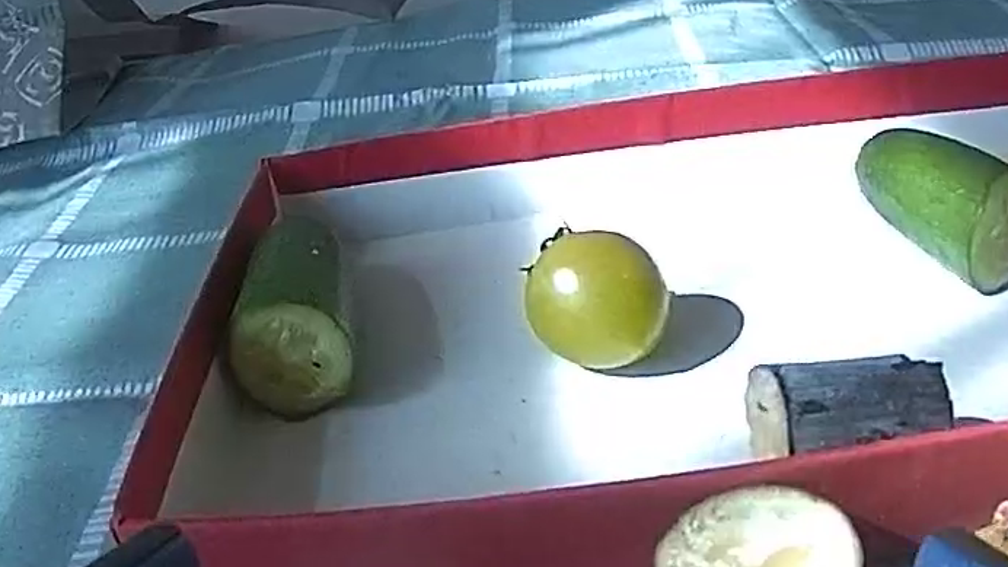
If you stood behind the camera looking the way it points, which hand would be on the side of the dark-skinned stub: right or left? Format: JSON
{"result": "right"}

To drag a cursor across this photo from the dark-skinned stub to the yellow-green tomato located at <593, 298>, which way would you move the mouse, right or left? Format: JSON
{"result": "left"}

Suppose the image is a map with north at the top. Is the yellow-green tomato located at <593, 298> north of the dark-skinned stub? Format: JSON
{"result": "yes"}

